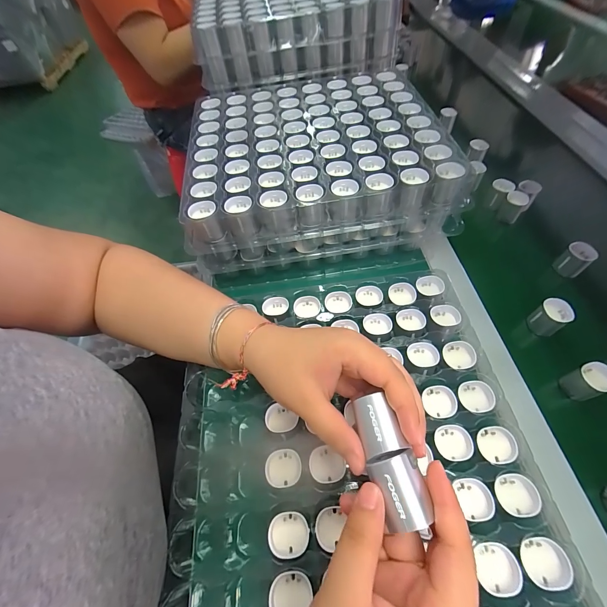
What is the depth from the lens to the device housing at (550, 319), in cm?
33.4
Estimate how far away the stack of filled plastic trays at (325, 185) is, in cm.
42.1
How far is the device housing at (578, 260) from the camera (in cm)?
37.9
